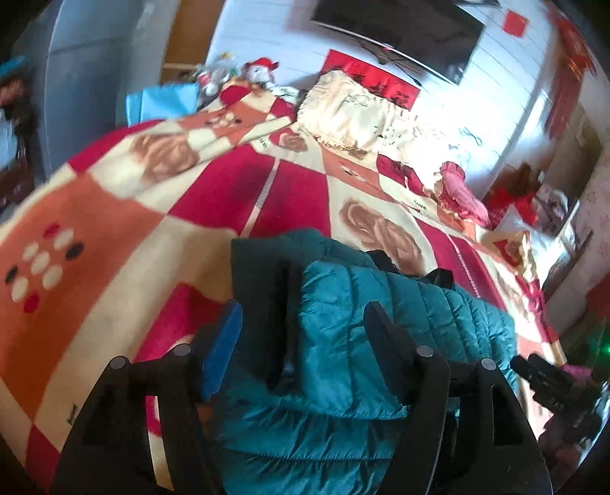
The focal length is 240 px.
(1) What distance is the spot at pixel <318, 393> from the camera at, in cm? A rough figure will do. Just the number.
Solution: 14
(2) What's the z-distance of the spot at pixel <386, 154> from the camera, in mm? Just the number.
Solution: 909
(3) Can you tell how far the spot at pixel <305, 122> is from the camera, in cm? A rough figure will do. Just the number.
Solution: 83
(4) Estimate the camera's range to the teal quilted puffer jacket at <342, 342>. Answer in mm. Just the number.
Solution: 171
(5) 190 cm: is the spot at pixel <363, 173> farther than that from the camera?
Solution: Nope
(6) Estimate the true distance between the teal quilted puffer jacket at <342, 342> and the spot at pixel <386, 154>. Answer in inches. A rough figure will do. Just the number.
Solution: 37
